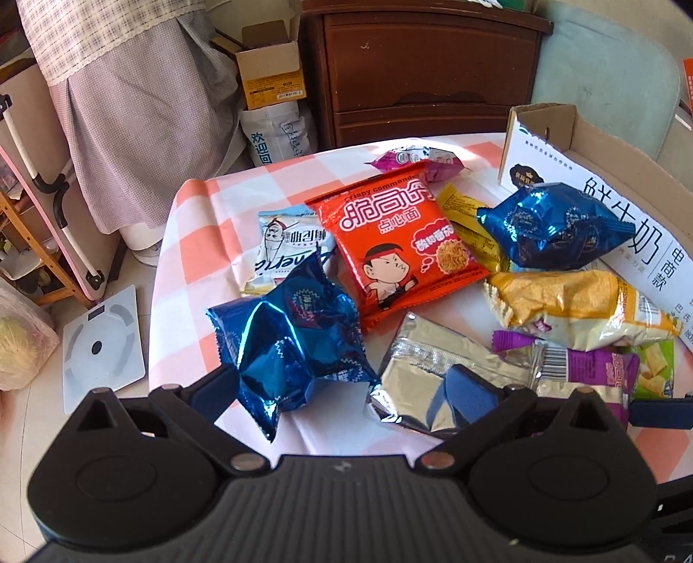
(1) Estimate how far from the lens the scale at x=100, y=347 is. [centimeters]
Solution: Maybe 55.7 cm.
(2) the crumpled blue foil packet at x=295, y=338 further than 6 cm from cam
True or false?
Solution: true
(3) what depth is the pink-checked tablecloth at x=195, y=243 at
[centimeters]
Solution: Looks like 26.1 cm.
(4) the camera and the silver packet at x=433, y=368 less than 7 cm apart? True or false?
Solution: false
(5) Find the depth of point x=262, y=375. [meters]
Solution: 0.149 m or so.
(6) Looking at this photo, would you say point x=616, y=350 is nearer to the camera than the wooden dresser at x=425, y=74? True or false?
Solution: true
